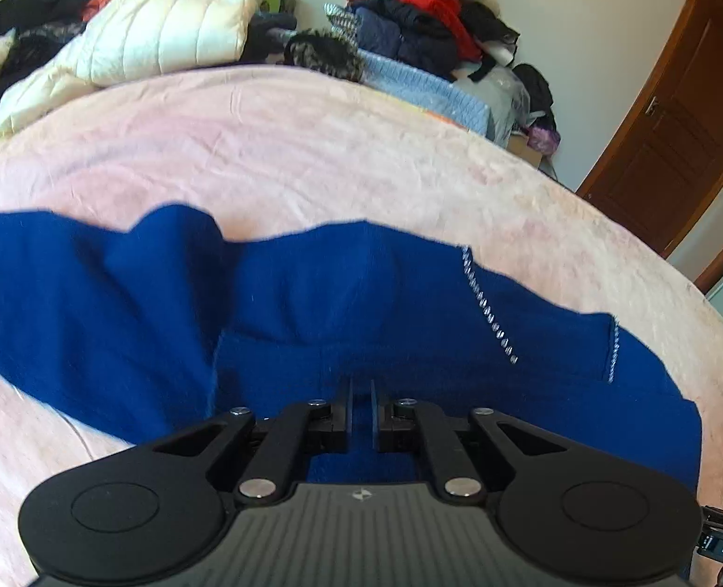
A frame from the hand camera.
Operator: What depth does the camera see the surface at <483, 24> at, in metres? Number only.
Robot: 1.171
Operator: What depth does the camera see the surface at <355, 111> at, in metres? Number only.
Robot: 0.408
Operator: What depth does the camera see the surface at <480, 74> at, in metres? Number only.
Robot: 1.356
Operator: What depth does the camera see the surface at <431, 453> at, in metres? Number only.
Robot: 0.070
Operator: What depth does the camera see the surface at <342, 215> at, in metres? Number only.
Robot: 0.266
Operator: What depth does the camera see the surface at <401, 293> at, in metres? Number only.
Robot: 0.225
